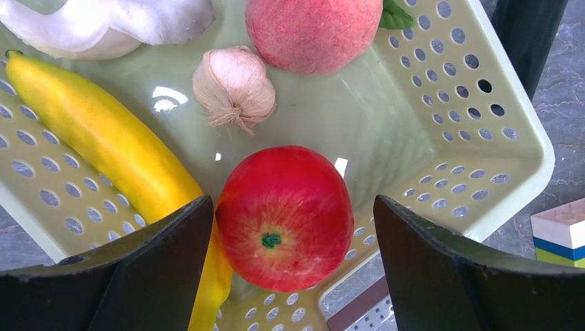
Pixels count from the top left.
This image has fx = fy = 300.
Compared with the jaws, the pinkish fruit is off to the right.
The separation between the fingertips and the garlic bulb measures 7 centimetres.
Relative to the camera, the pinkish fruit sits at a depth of 15 centimetres.
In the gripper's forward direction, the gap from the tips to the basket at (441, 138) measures 7 centimetres.
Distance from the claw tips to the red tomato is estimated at 2 centimetres.
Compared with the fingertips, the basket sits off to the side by 10 centimetres right.
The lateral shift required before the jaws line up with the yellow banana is 10 centimetres left.
